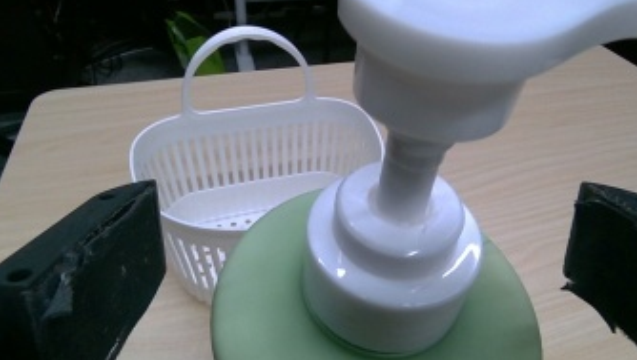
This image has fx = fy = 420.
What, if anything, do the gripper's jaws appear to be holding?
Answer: Nothing visible
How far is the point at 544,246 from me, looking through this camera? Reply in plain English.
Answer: Relative to the camera, the point at 544,246 sits at a depth of 0.345 m.
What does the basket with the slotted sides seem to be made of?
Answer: Plastic
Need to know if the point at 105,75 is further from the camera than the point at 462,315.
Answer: Yep.
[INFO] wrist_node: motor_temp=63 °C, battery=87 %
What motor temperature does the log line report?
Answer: 63 °C
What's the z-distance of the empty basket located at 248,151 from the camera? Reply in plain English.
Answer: Along the camera's viewing axis, the empty basket located at 248,151 is 0.320 m out.
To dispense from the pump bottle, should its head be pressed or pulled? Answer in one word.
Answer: Pressed
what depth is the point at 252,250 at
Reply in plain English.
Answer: The point at 252,250 lies at roughly 0.113 m from the camera.
